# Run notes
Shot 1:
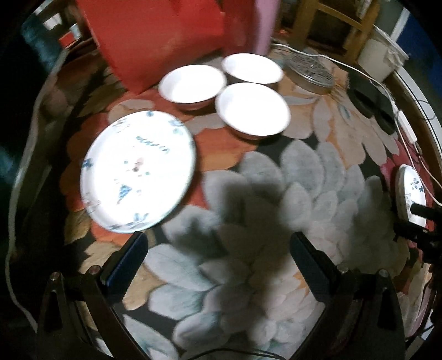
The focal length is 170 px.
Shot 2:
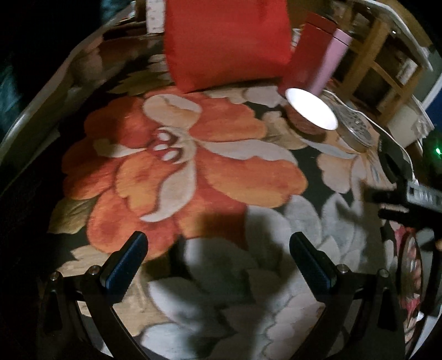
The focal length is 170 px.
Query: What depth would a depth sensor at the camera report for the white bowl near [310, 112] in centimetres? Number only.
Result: 29.2
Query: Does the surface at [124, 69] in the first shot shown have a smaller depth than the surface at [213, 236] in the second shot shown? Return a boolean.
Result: false
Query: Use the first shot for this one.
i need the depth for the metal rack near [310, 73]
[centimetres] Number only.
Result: 29.2
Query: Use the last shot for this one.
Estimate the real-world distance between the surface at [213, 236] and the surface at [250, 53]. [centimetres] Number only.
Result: 30.7
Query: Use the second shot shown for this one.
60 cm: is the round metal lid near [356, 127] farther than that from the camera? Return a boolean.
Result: false
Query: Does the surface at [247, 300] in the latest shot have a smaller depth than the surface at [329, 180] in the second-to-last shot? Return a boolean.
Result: true
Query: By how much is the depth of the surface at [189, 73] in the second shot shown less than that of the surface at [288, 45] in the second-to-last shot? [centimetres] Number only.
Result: 12.9
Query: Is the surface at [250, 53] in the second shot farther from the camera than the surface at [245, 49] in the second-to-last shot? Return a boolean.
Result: false
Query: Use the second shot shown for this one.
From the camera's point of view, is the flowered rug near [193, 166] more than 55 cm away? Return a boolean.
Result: false
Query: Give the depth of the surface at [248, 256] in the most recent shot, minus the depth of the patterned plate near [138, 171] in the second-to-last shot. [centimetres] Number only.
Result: -5.4
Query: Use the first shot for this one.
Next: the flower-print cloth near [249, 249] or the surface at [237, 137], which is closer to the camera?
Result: flower-print cloth near [249, 249]
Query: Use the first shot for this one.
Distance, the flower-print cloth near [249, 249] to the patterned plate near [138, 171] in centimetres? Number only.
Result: 19.7
